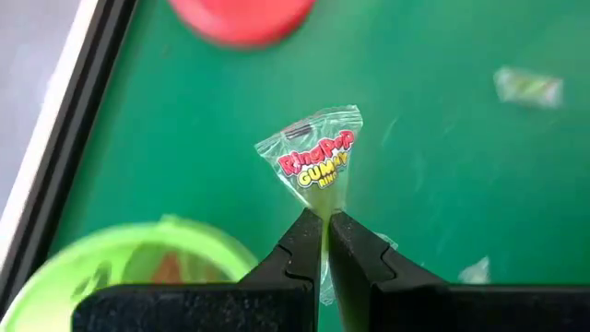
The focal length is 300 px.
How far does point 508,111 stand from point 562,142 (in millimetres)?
84

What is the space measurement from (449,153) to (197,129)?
0.880 ft

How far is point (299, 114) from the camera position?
301 millimetres

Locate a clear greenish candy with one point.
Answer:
[316, 154]

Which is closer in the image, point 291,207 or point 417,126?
point 291,207

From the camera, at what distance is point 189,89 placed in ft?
0.931

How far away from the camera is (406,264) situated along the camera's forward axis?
66 millimetres

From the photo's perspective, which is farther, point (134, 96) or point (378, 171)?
point (378, 171)

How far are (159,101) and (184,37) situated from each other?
6.7 cm

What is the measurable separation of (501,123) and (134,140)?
392 mm

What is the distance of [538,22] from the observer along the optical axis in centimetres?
35.1

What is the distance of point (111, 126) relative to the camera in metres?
0.272

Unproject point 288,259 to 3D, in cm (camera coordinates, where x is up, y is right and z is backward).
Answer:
(-2.0, -0.2, -6.7)

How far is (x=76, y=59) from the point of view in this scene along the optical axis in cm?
25.5

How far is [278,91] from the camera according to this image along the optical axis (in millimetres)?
298

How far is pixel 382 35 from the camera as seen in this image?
1.041 ft

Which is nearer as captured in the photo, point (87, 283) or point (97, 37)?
point (87, 283)

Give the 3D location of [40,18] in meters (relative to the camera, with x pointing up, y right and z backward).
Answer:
(0.135, -0.232, -0.266)
